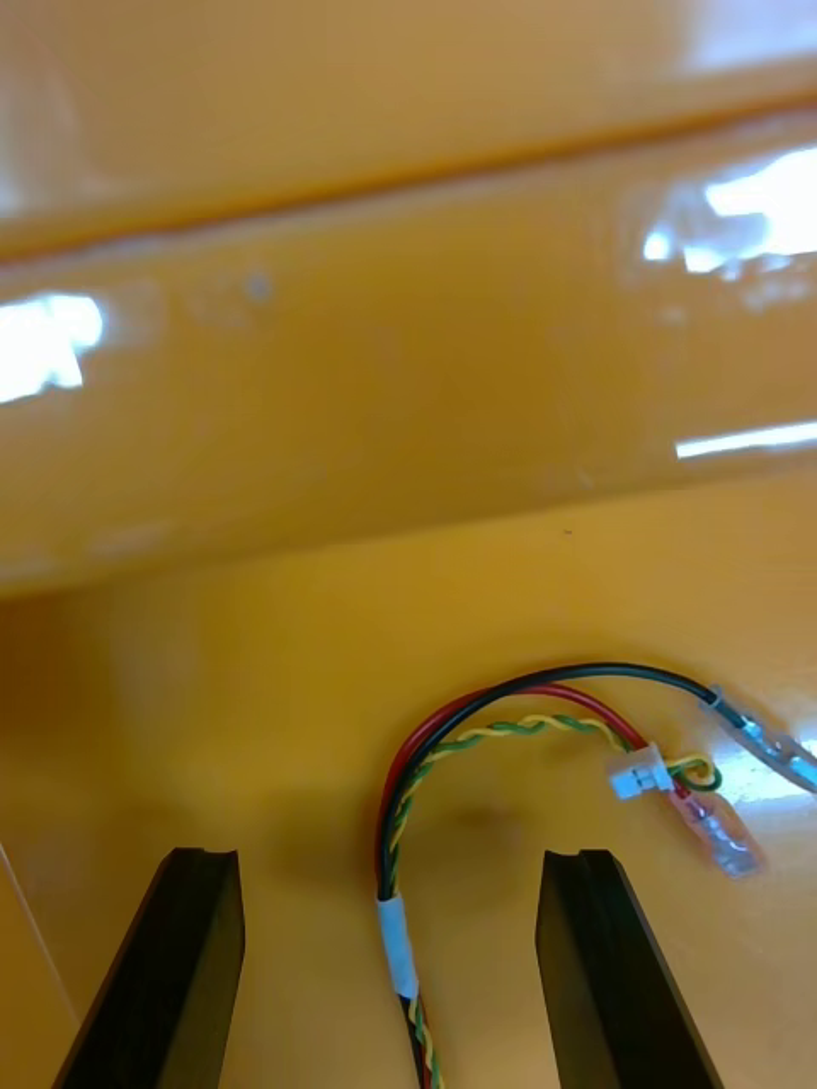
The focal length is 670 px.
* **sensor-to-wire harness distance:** 4.2 inches
